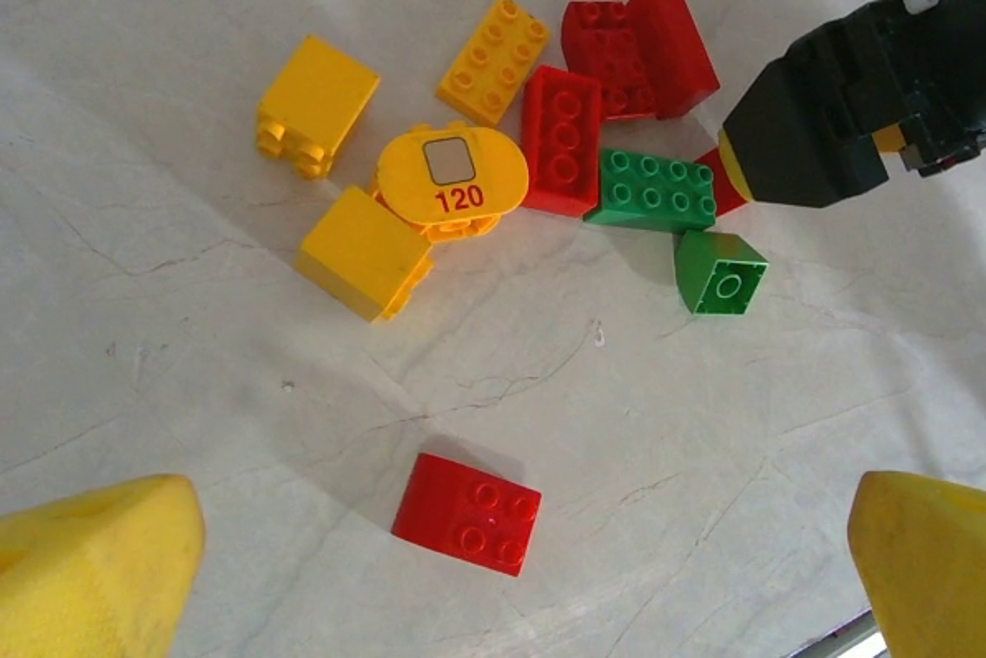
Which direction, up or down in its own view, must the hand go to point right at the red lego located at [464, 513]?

down

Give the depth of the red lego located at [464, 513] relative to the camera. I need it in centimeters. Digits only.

24.1

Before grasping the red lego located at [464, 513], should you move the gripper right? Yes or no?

no

